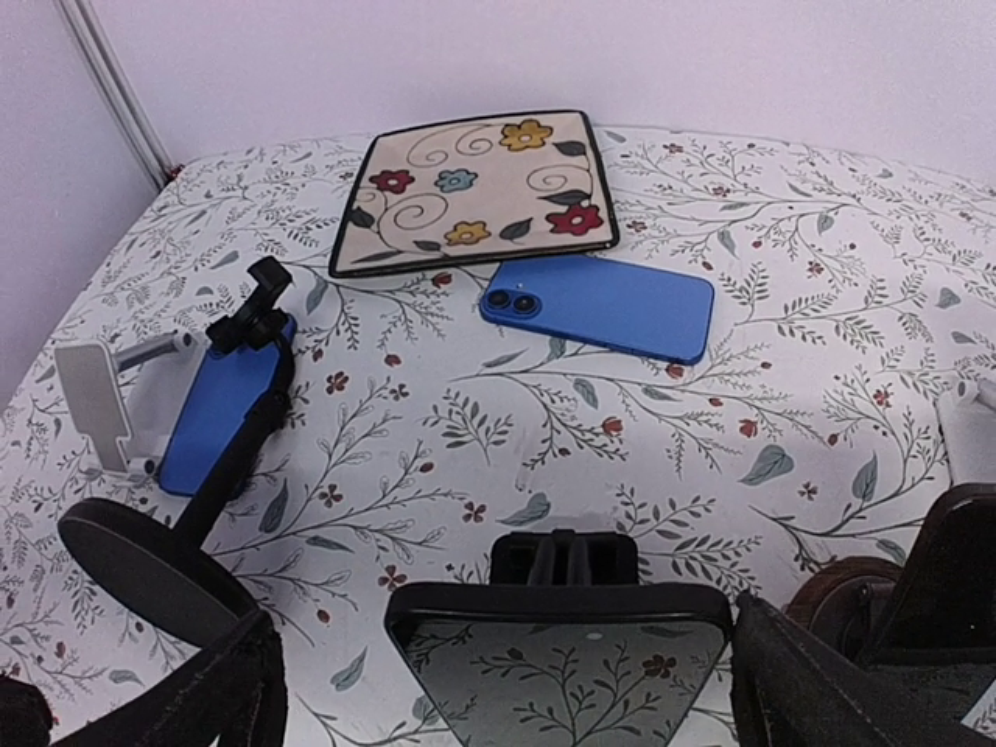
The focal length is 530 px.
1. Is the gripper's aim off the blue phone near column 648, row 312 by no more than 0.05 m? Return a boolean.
False
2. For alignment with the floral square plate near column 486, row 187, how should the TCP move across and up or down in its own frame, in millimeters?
Left: 11 mm and up: 45 mm.
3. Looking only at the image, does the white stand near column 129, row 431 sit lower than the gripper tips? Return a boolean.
False.
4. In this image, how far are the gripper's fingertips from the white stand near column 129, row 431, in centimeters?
29.7 cm.
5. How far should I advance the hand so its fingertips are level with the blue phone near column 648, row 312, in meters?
0.243 m.
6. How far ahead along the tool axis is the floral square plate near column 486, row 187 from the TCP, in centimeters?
38.2 cm.
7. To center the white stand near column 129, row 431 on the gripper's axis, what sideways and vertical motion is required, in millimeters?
Left: 233 mm and down: 65 mm.
